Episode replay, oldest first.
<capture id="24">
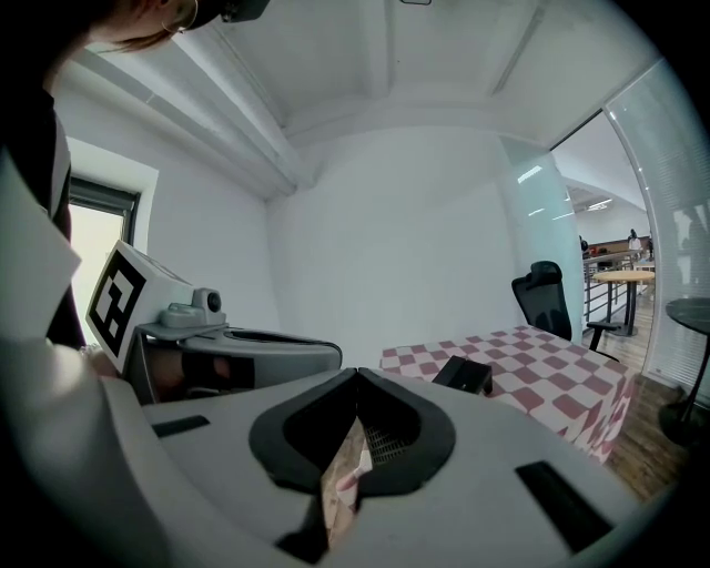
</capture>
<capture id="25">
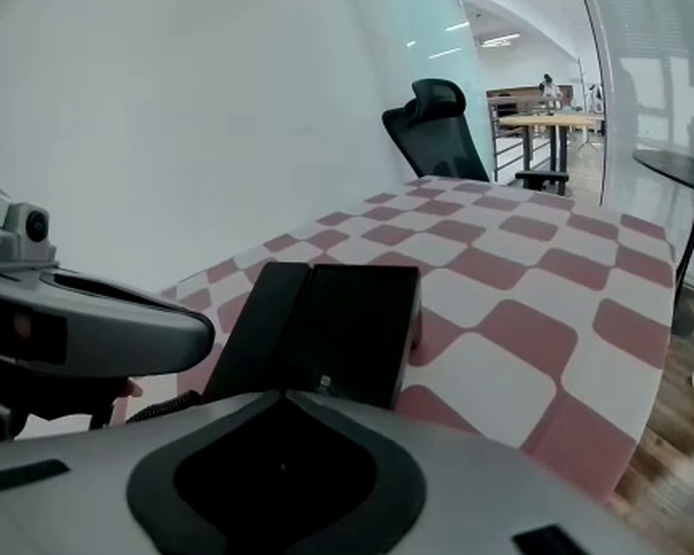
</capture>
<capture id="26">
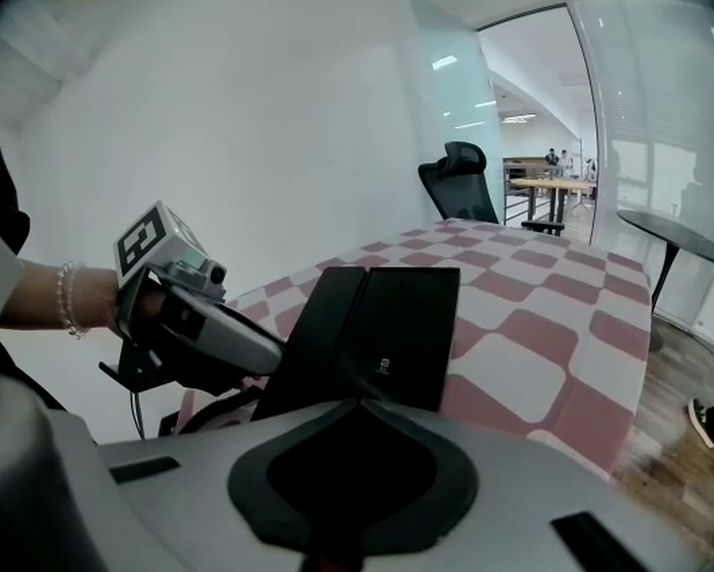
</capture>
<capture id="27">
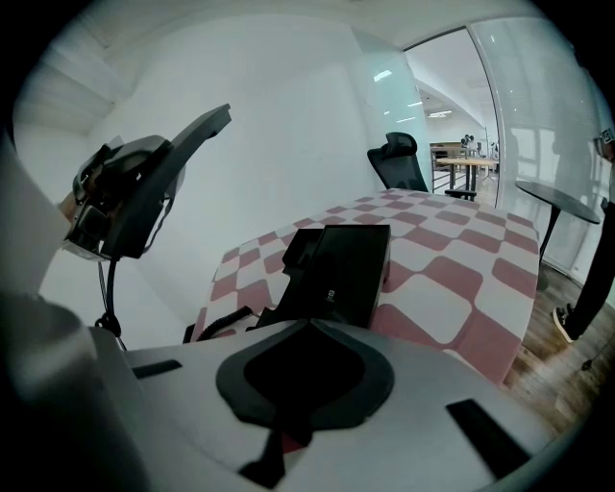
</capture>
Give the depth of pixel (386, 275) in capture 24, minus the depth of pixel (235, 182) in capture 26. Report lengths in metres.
0.51 m
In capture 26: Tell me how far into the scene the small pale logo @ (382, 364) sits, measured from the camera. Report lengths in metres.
0.11 m
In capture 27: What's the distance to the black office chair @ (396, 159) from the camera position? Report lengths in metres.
0.87 m
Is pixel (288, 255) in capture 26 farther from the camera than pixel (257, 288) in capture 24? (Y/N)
N
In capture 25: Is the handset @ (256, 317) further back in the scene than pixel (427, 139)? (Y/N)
N
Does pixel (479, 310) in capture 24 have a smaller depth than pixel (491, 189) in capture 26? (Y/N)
Y
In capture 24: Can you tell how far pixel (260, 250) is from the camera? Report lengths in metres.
1.33 m
